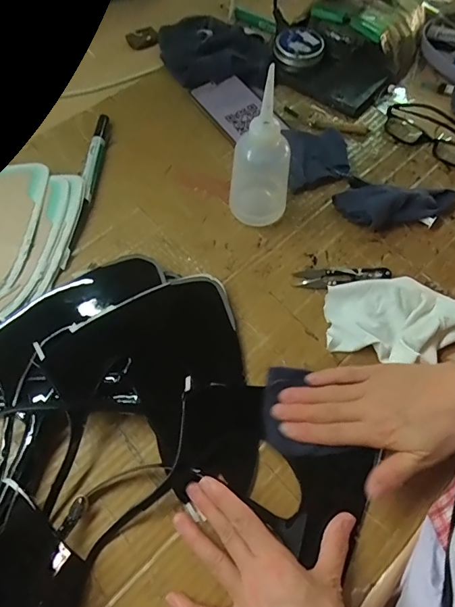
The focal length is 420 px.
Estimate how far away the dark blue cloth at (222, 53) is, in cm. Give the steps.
Edge pixels: (160, 53), (272, 52)
Real size across the line of sight ≈ 15.8 cm
Apparent size = √((272 − 160)² + (53 − 52)²) = 112 px
Depth = focal length × real size ÷ apparent size = 420 × 15.8 ÷ 112 = 59.2 cm
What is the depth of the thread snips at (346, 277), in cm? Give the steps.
Edge pixels: (293, 279), (391, 277)
Real size across the line of sight ≈ 10.6 cm
Apparent size = √((391 − 293)² + (279 − 277)²) = 98 px
Depth = focal length × real size ÷ apparent size = 420 × 10.6 ÷ 98 = 45.4 cm
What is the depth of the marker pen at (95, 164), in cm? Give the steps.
Edge pixels: (106, 115), (84, 200)
Real size across the line of sight ≈ 10.9 cm
Apparent size = √((106 − 84)² + (200 − 115)²) = 88 px
Depth = focal length × real size ÷ apparent size = 420 × 10.9 ÷ 88 = 52.0 cm
